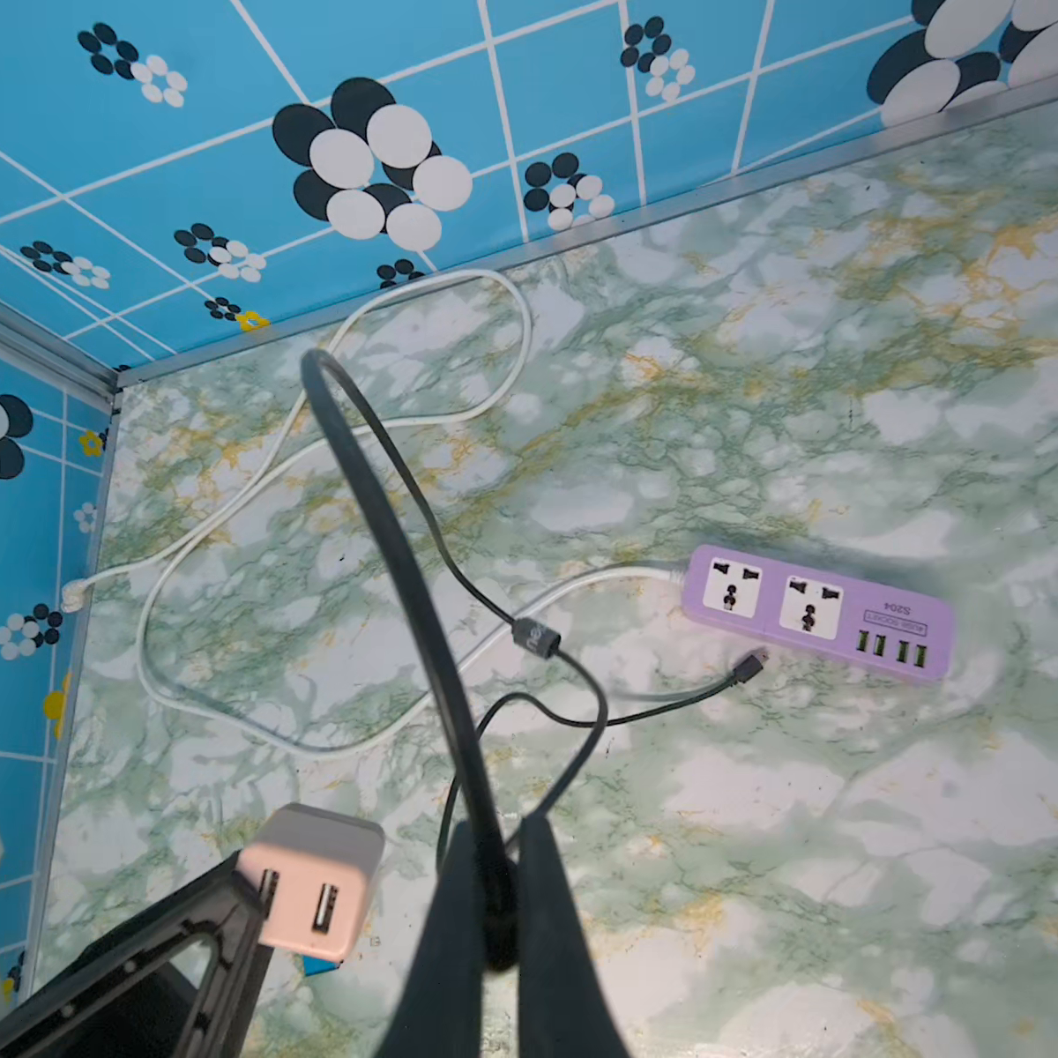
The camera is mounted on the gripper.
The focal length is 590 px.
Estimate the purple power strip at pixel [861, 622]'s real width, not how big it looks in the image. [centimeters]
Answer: 4.9
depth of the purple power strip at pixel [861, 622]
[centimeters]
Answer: 37.6
